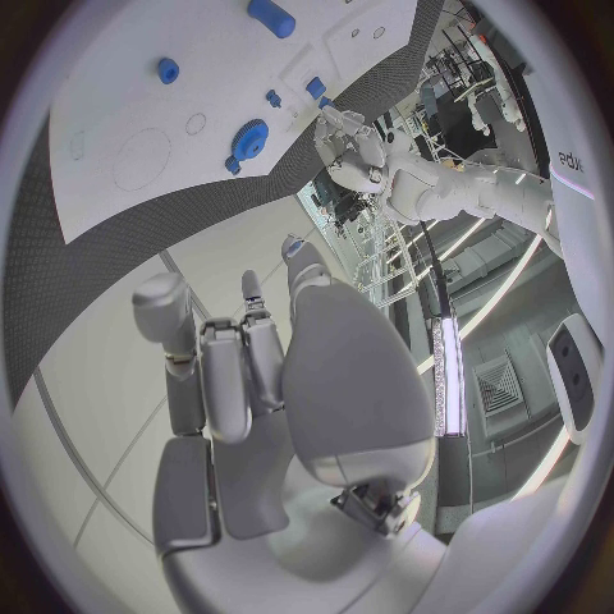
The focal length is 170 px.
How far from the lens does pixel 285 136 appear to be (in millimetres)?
283

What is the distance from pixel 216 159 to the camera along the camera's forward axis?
207 millimetres

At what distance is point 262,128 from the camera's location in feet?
0.654

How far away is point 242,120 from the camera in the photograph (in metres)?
0.174

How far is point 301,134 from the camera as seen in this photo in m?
0.324

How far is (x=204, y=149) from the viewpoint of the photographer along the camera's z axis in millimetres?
169
